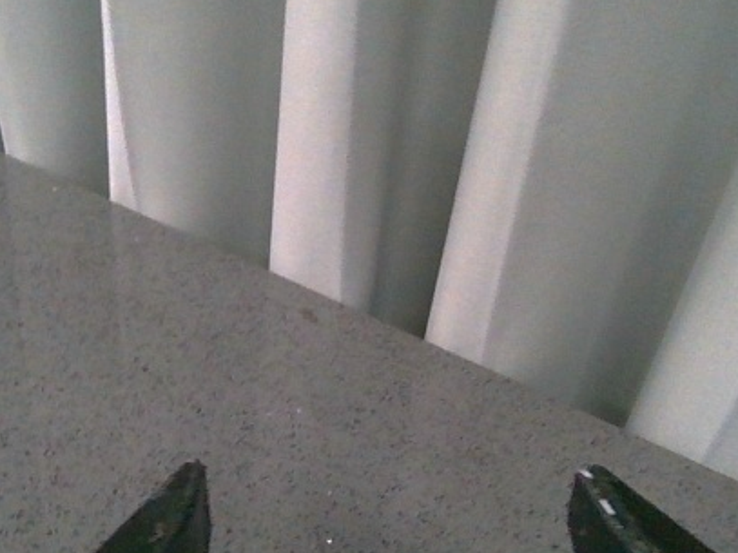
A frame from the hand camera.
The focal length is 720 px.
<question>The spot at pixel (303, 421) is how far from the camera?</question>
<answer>Somewhere near 0.356 m.</answer>
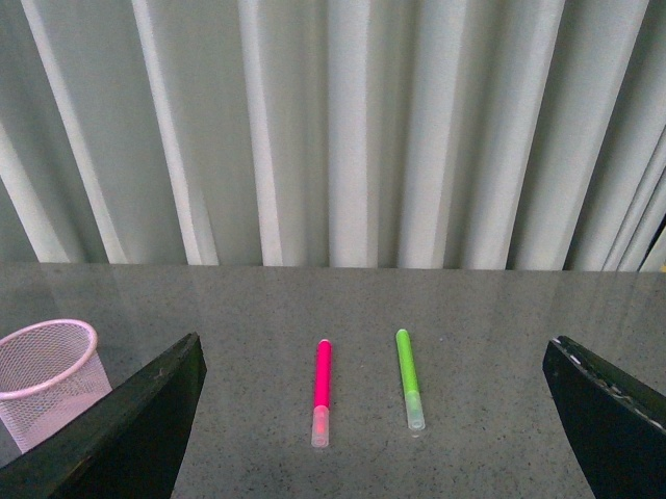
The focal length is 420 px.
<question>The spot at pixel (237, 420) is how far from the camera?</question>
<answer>Somewhere near 0.403 m.</answer>
